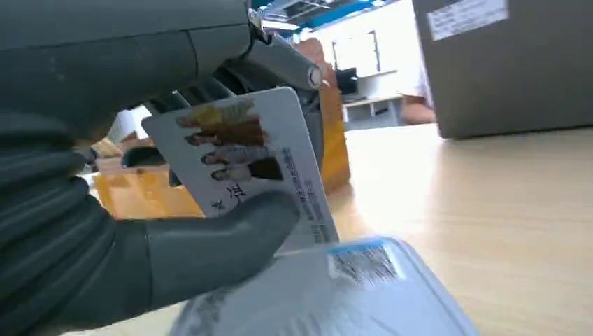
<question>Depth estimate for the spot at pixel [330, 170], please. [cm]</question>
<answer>27.8cm</answer>
